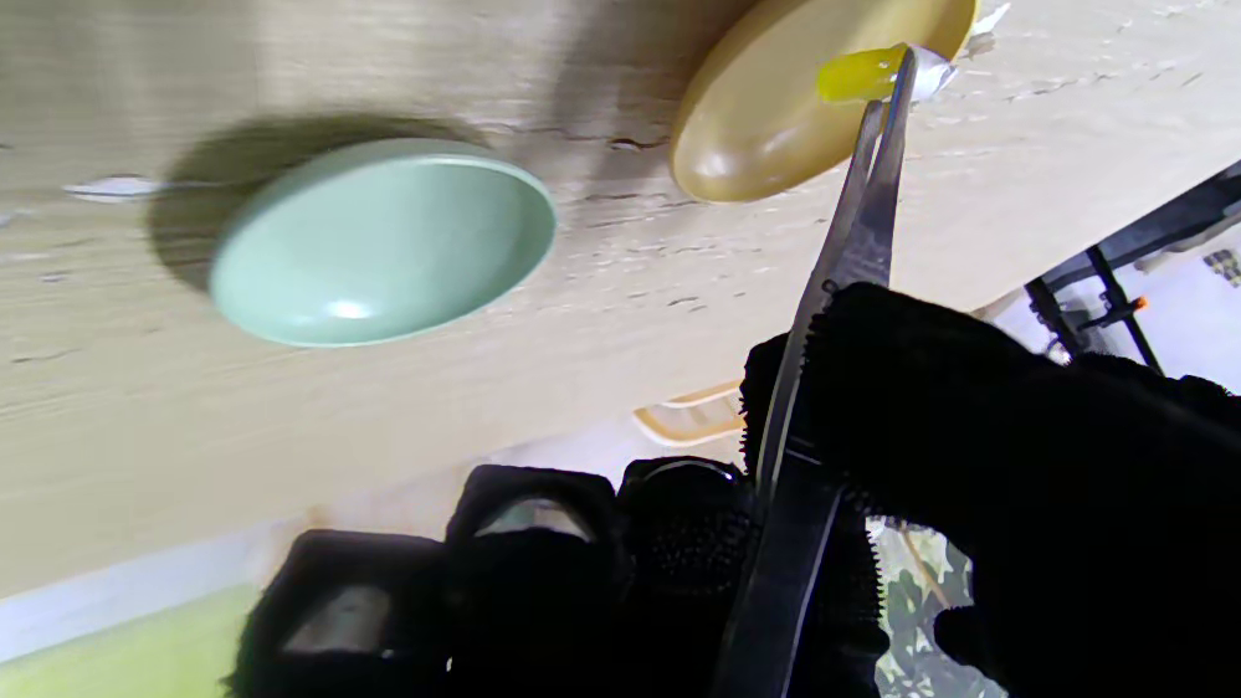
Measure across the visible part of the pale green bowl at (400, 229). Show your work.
Actual span ~ 9.4 cm
Edges: (210, 275), (554, 206)
Apparent span = sqrt((554 - 210)**2 + (275 - 206)**2) = 351 px
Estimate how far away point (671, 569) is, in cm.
9.1
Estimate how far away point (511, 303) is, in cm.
30.4
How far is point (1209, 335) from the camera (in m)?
1.652
